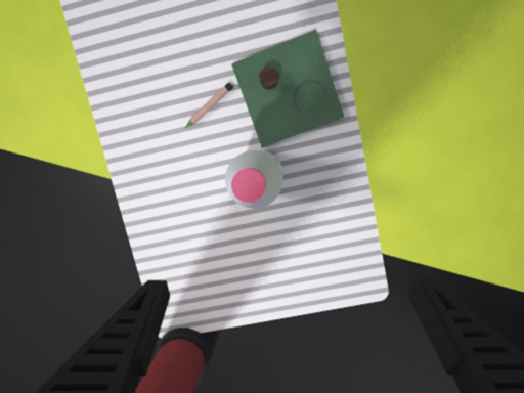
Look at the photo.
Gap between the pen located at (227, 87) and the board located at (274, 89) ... 0.9 cm
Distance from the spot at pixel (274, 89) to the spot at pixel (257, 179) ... 21.0 cm
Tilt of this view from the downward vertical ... 9°
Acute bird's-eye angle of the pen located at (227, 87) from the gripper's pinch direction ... 41°
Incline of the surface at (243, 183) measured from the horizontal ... 0°
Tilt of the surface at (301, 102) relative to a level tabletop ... 1°
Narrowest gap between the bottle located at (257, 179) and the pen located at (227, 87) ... 8.5 cm
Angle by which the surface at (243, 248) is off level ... 0°
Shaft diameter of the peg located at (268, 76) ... 2.5 cm
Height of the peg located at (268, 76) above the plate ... 2.4 cm
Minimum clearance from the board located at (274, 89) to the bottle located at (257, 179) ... 0.5 cm
